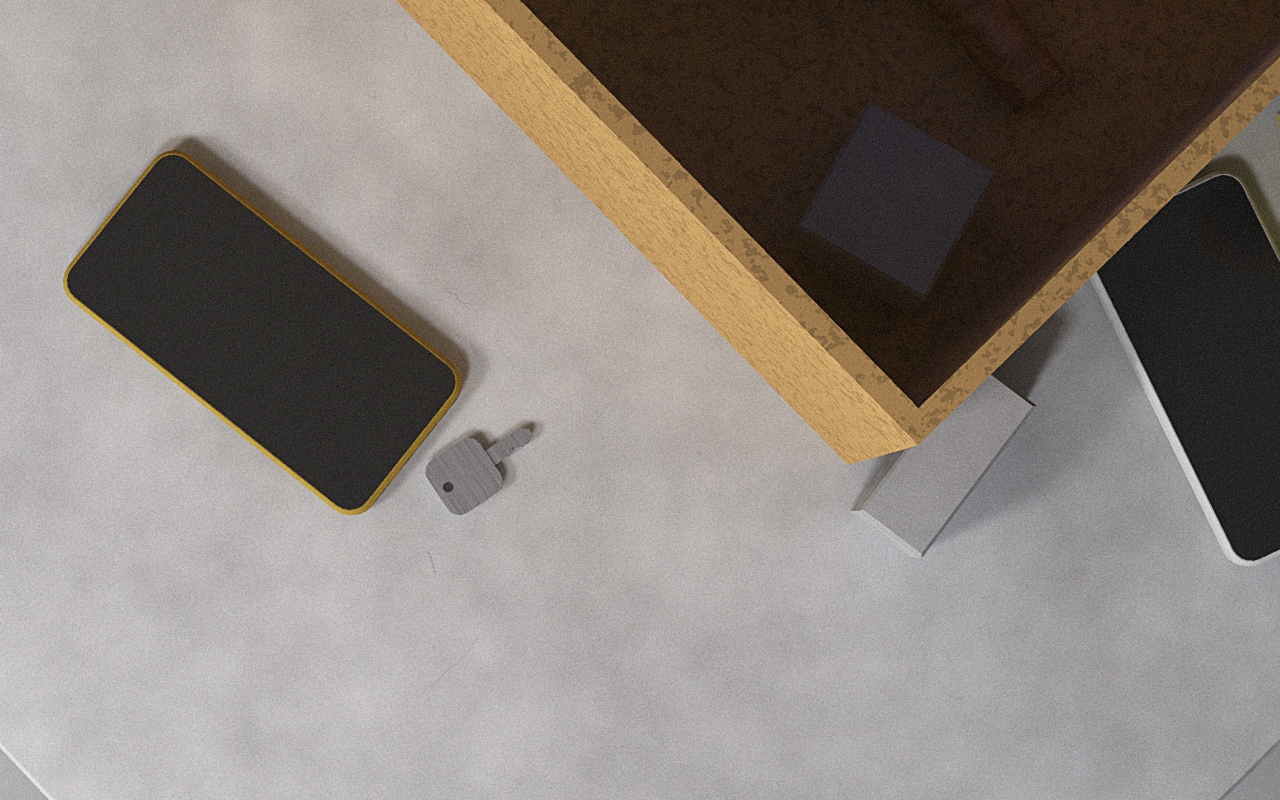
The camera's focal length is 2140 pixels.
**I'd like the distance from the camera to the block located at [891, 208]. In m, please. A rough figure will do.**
0.76 m from the camera.

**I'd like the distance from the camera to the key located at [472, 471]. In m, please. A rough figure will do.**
About 0.81 m from the camera.

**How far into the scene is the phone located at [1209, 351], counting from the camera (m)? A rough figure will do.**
Maybe 0.81 m.

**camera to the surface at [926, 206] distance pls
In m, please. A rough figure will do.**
Maybe 0.76 m.

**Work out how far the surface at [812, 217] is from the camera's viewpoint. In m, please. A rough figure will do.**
The camera is 0.76 m from the surface at [812, 217].

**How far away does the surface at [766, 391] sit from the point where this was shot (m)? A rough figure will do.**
I'd estimate 0.82 m.

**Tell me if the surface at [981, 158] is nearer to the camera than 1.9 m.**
yes

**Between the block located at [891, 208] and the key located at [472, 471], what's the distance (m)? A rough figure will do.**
Straight line: 0.19 m.

